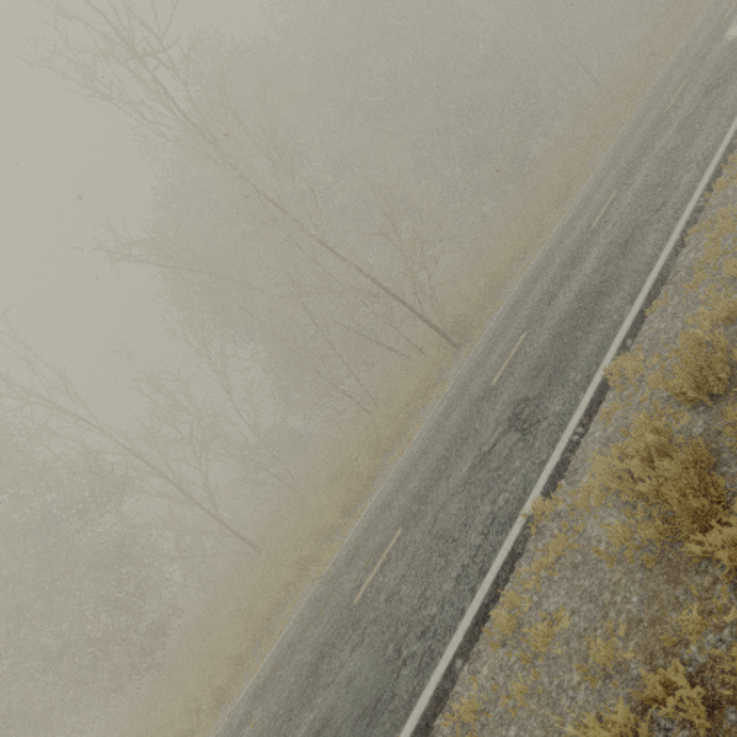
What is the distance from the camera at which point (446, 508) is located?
901cm

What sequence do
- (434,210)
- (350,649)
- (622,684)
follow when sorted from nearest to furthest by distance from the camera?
(622,684), (350,649), (434,210)

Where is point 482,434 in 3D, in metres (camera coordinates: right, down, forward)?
(2.09, 1.20, 9.99)

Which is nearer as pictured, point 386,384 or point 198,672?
point 198,672

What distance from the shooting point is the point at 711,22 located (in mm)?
18612

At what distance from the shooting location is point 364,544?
454 inches

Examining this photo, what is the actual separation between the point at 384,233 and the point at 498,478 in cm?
1067

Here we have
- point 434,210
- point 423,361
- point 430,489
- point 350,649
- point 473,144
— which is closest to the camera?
point 350,649

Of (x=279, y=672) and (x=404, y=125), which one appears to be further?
(x=404, y=125)

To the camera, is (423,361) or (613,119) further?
(613,119)

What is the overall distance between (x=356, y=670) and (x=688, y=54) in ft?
68.4

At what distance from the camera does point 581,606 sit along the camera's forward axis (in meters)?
5.12

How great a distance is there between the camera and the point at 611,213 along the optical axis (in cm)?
1271

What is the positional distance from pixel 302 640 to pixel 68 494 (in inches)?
724

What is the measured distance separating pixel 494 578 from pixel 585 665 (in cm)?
199

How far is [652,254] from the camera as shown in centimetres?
919

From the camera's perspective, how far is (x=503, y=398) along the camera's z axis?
10.3m

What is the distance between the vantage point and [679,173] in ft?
35.5

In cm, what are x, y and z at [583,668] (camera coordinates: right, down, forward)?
(184, 256, 451)

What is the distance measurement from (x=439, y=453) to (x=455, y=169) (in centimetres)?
2526

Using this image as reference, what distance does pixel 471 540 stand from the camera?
759 cm

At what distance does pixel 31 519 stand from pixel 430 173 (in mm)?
28725

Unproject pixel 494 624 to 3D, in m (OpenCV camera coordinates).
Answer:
(1.40, 2.81, 5.94)
